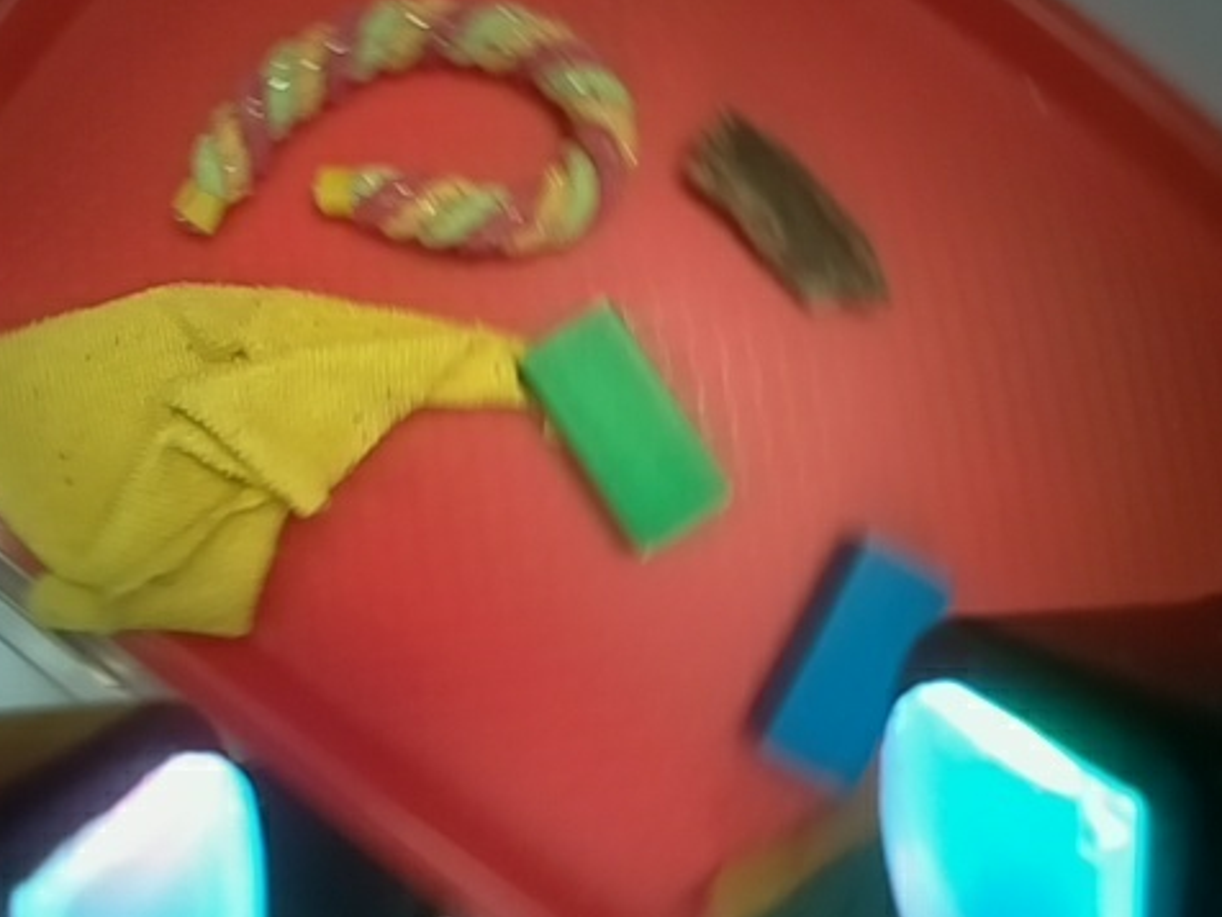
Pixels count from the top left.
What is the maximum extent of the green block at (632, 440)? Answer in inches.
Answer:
I make the green block at (632, 440) about 2.3 inches.
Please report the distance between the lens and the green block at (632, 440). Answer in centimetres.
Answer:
Its depth is about 21.0 centimetres.
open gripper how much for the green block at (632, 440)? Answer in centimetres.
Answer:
roughly 2.8 centimetres
